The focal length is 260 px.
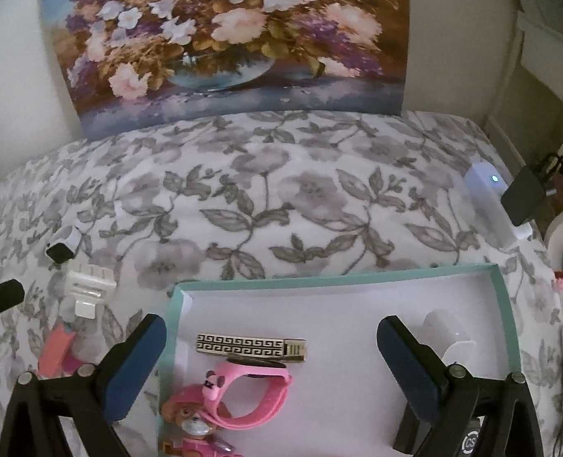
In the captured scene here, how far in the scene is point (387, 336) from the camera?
9.5 cm

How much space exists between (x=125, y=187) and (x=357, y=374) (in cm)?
34.2

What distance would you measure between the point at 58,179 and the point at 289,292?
481mm

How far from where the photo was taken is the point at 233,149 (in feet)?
1.032

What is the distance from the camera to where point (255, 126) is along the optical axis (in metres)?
0.343

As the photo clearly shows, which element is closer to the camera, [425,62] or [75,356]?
[75,356]

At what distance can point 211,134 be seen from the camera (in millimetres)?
341

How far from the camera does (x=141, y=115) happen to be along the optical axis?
1.194 ft

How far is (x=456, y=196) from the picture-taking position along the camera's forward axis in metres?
0.255

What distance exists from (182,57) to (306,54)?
0.182 m

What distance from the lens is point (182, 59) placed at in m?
0.298

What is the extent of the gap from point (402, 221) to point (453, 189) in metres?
0.103

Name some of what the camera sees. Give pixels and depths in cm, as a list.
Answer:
- grey-leaf bedspread (306, 198): 26.1 cm

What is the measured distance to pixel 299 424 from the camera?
0.475ft

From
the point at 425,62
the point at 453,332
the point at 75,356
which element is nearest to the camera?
the point at 453,332

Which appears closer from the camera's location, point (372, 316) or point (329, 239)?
point (372, 316)

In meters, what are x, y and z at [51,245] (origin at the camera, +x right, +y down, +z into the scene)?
(-0.279, 0.016, 0.216)

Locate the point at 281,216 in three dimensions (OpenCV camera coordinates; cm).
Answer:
(0.0, -1.2, 25.0)
